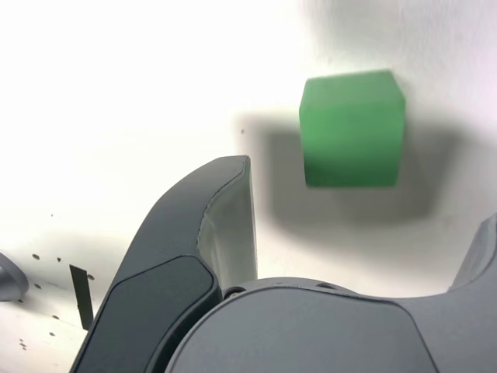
A grasp on the green cube requires a jaw opening of about 39 millimetres.
In this image, the depth of the green cube is roughly 119 millimetres.
